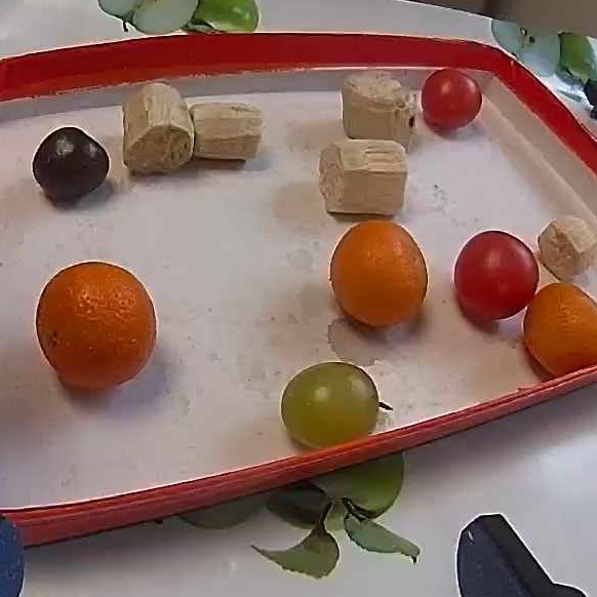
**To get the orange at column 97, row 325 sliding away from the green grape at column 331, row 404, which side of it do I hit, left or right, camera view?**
right

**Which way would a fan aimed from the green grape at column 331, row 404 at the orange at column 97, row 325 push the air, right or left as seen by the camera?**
left

